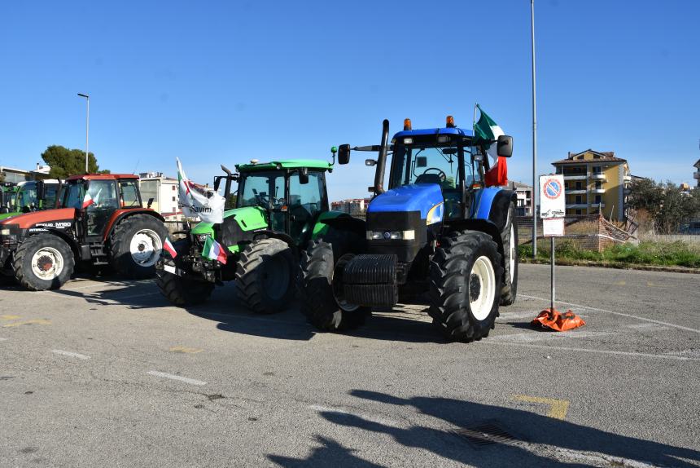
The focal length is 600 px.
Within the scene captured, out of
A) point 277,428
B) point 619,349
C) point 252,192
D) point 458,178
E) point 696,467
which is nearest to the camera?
point 696,467

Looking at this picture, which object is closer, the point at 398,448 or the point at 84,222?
the point at 398,448

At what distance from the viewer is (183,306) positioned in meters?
10.4

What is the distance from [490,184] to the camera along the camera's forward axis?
31.0 feet

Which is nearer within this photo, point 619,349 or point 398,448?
point 398,448

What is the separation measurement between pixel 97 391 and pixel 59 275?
802 cm

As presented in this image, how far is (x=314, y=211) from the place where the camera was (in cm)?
1085

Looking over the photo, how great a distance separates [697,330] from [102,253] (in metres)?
11.7

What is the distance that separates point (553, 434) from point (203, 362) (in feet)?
12.5

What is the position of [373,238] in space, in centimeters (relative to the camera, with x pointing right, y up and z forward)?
(29, -6, 741)

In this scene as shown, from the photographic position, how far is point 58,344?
751 cm

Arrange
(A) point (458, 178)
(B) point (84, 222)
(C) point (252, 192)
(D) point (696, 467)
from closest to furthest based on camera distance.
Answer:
(D) point (696, 467), (A) point (458, 178), (C) point (252, 192), (B) point (84, 222)

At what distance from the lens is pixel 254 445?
13.9 feet

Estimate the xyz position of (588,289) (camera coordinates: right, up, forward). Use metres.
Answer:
(4.83, -1.11, 12.13)

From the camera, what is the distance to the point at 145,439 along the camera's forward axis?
14.3 ft

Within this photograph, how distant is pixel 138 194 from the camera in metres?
14.5

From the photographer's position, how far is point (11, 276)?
1429 cm

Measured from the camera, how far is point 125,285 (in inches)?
516

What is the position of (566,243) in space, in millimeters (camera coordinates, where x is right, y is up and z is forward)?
(6726, -290, 18547)

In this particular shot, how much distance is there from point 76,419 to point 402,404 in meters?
2.65

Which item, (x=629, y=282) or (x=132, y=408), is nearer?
(x=132, y=408)

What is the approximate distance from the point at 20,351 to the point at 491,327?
225 inches

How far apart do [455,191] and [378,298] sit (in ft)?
7.86
